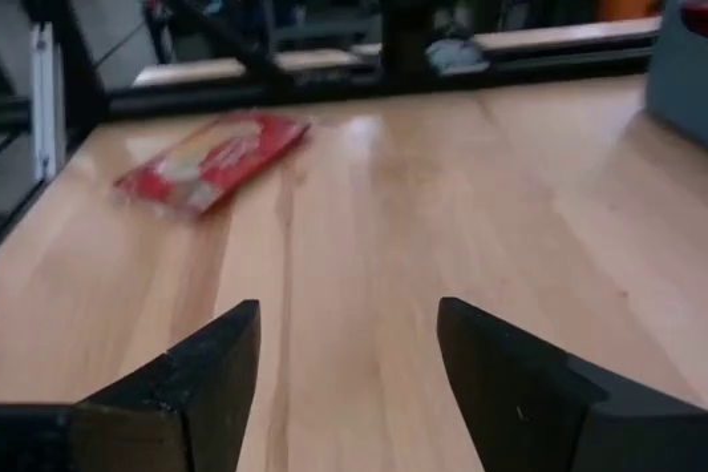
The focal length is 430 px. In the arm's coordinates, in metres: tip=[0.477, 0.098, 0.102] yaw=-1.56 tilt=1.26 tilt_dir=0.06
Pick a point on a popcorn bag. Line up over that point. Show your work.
Popcorn bag: pixel (193, 173)
Spot straight below the gripper: below the picture
Gap right in the picture ~ -0.115 m
Gap up in the picture ~ 0.233 m
Picture right, in the arm's axes = (cos(yaw), sin(yaw)) = (cos(-1.56), sin(-1.56)) = (0.011, -1.000)
Picture up, in the arm's axes = (-sin(yaw), cos(yaw)) = (1.000, 0.011)
Move = gap right * picture right + gap up * picture up = -0.115 * (0.011, -1.000) + 0.233 * (1.000, 0.011) = (0.232, 0.118) m
Target = tip + move = (0.477, 0.098) + (0.232, 0.118) = (0.709, 0.216) m
Length of the move = sqrt(0.232**2 + 0.118**2) = 0.260 m
Lined up before the move (within 0.02 m)? 0.260 >= 0.02, so no
